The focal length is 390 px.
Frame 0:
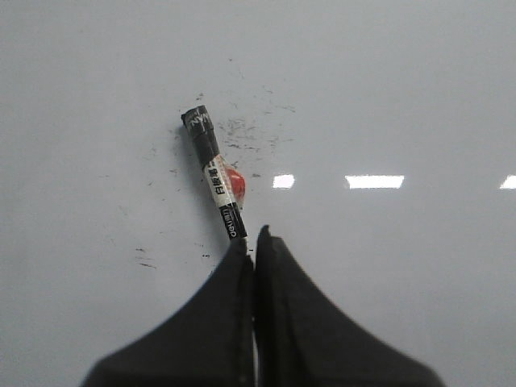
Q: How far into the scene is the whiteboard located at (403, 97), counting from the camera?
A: 33.8cm.
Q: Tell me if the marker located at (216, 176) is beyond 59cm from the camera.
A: No.
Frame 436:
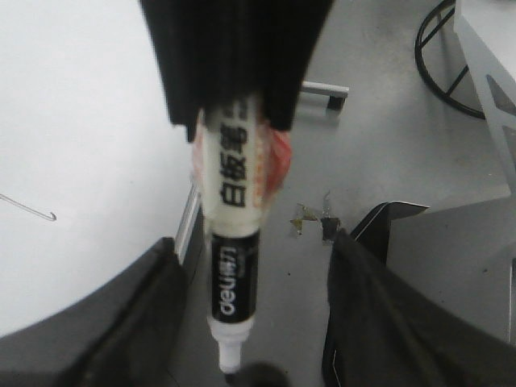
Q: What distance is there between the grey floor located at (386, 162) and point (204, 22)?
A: 124.8cm.
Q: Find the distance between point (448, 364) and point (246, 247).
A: 6.0cm.
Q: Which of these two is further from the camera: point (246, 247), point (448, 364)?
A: Point (246, 247).
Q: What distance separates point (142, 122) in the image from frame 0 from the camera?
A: 33.0cm.
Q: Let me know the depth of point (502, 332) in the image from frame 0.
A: 32.6cm.
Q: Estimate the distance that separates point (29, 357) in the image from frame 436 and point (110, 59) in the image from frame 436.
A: 34.5cm.
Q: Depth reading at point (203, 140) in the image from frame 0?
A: 30.1cm.
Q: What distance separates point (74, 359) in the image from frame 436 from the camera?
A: 6.3cm.
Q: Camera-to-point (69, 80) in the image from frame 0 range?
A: 33.1cm.
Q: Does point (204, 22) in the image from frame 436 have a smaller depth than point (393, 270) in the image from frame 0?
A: Yes.
